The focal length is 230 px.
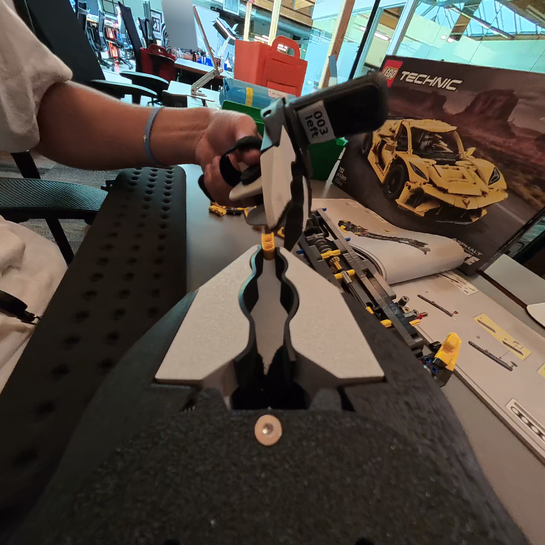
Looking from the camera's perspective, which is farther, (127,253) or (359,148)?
(359,148)

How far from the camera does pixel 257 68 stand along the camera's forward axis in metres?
1.161

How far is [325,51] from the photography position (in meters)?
4.731

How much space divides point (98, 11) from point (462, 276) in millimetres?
6553

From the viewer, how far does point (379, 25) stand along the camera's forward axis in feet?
15.539

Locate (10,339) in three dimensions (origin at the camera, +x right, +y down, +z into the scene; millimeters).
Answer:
(-190, 48, 166)

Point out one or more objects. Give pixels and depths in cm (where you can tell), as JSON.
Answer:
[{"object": "black perforated chair", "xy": [132, 265], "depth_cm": 21.9}, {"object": "green bin", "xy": [324, 159], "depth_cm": 57.0}, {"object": "small yellow holed connector", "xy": [268, 243], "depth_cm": 13.8}, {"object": "open instruction booklet", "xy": [398, 236]}]

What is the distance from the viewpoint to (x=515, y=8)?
328.4 cm

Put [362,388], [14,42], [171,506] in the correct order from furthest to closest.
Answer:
[14,42]
[362,388]
[171,506]

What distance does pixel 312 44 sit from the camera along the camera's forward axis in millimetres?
4964

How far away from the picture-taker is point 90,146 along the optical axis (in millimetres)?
278

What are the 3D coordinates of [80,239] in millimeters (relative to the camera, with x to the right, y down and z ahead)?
(-1006, -173, 1197)

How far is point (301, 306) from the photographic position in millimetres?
89

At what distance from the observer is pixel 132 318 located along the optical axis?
17.8 cm

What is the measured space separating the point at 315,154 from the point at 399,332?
48.6 cm

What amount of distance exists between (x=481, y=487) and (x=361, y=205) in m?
0.560

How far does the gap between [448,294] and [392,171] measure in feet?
0.930

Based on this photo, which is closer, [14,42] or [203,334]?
[203,334]
